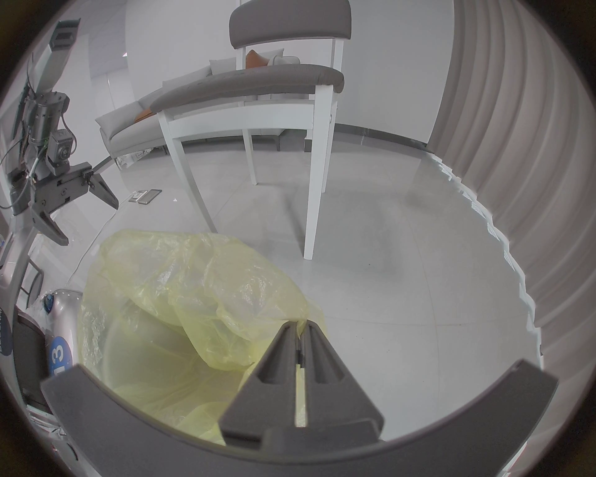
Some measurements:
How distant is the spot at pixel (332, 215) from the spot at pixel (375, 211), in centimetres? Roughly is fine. Going straight from the spot at pixel (375, 211) to the spot at pixel (332, 215) covers 19 centimetres.
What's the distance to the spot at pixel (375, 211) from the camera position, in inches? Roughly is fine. In this image, the depth of the spot at pixel (375, 211) is roughly 24 inches.
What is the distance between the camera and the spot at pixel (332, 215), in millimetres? The z-distance from the camera to the spot at pixel (332, 215) is 600 millimetres.
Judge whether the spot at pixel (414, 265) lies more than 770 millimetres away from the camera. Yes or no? no
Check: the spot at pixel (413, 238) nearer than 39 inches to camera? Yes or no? yes
